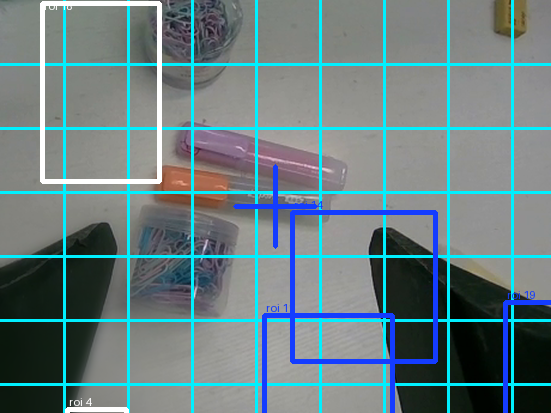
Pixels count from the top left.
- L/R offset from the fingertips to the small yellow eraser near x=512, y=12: 22 centimeters right.
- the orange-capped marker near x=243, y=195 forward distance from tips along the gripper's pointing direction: 11 centimeters.
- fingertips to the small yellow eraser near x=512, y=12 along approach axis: 28 centimeters.
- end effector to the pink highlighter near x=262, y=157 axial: 13 centimeters.
